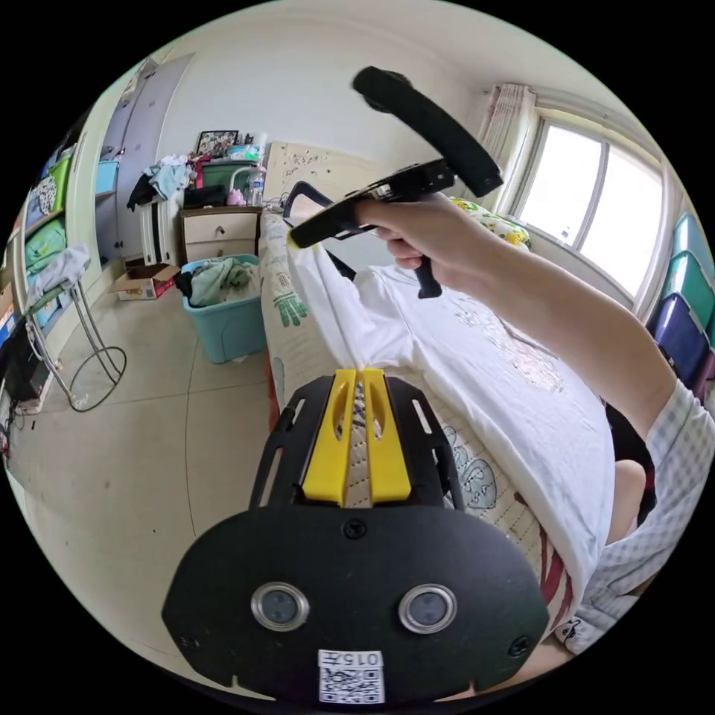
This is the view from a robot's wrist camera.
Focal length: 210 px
What's the spatial distance between the spot at (217,367) and the spot at (281,430)? Use cm. No need to be exact. 81 centimeters
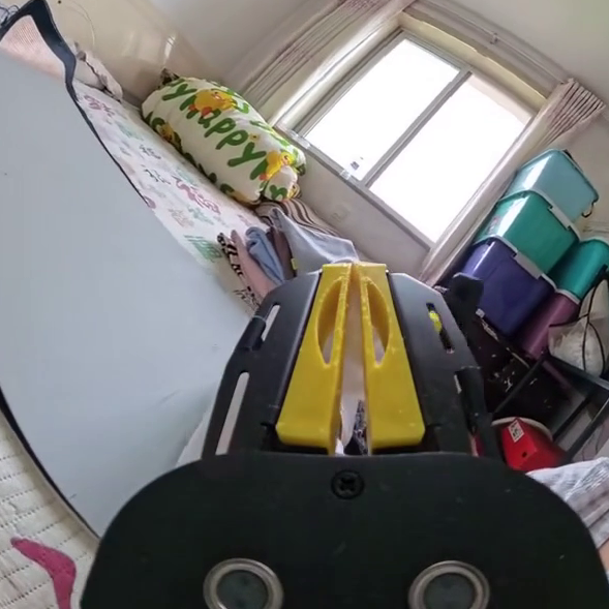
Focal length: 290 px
What's the spatial distance between the spot at (556,174) and the spot at (418,294)? Use cm. No need to be exact. 155 centimeters
